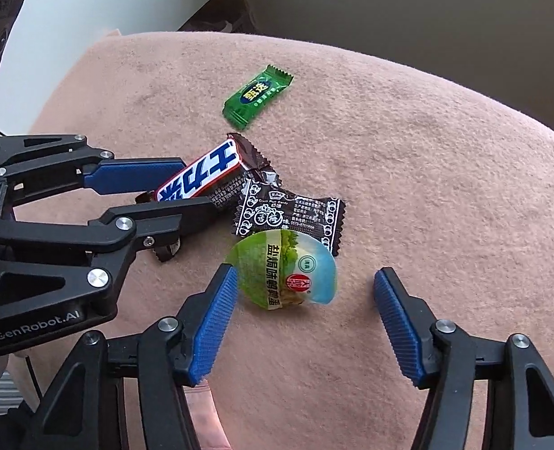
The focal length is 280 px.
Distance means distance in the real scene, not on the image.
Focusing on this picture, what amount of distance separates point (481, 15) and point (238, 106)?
55.0 cm

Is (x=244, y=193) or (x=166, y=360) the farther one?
(x=244, y=193)

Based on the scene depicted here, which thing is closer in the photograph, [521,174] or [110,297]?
[110,297]

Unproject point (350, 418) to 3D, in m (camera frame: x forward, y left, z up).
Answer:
(0.106, -0.032, -0.094)

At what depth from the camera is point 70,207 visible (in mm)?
187

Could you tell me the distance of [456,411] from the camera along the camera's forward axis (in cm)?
4.2

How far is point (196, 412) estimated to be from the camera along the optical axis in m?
0.122

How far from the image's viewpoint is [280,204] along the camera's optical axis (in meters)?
0.126

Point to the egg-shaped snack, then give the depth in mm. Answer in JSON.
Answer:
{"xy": [286, 269], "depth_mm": 111}

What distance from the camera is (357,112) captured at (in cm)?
14.4

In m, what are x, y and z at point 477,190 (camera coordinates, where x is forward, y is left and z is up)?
(0.116, -0.104, 0.016)

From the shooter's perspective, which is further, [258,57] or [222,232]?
[258,57]

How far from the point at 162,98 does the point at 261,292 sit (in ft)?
0.549

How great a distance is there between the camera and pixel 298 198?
128 mm

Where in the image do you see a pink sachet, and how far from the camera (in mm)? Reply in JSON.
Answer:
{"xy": [212, 429], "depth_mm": 117}

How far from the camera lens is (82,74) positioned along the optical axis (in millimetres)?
256

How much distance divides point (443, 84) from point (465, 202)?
8.1 cm

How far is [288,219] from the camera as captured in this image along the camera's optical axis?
12.5 centimetres

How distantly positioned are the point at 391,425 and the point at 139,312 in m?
0.150
